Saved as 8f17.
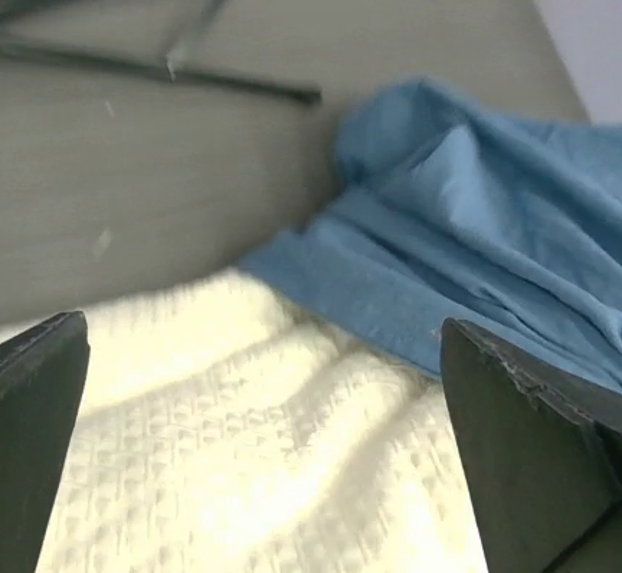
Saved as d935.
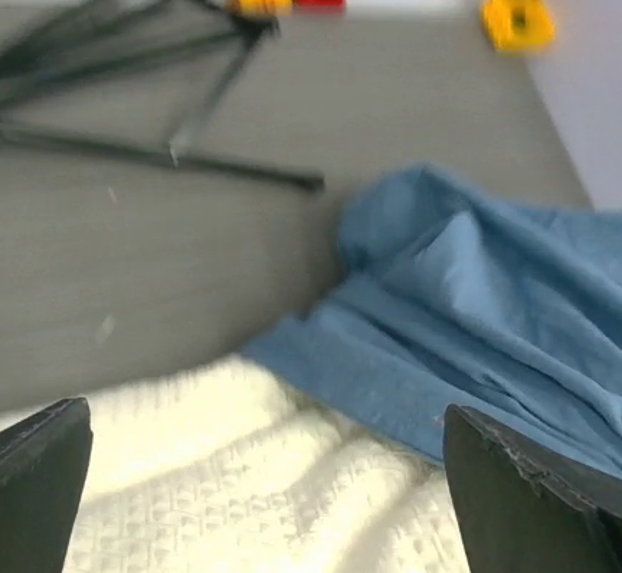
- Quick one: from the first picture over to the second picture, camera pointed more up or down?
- up
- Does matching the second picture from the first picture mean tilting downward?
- no
